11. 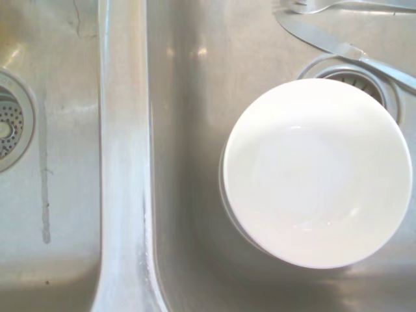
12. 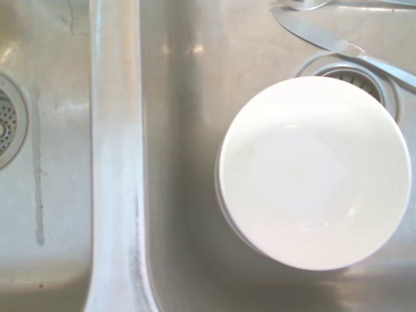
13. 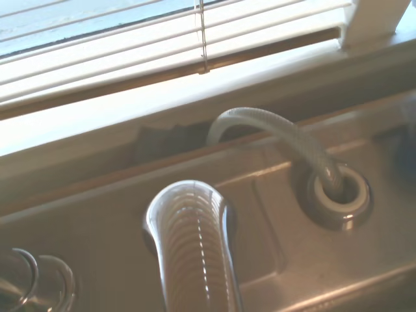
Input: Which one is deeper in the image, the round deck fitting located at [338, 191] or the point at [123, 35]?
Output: the point at [123, 35]
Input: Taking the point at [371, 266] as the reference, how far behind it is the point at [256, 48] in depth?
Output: approximately 13.2 cm
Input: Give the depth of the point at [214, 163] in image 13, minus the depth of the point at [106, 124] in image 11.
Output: 5.8 cm
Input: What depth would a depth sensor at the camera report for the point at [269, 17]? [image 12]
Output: approximately 41.2 cm
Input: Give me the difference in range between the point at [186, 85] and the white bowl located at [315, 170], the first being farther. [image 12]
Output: approximately 8.0 cm
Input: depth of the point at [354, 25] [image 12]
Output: approximately 41.4 cm
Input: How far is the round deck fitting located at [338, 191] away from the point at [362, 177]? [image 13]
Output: approximately 2.1 cm
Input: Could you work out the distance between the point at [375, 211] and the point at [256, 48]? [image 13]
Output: approximately 19.5 cm
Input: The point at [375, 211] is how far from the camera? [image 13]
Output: approximately 26.0 cm
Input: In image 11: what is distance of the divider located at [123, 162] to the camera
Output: approximately 21.9 cm
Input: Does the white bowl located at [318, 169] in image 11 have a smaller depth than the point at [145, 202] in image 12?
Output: no
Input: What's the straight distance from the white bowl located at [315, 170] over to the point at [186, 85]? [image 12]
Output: approximately 16.3 cm
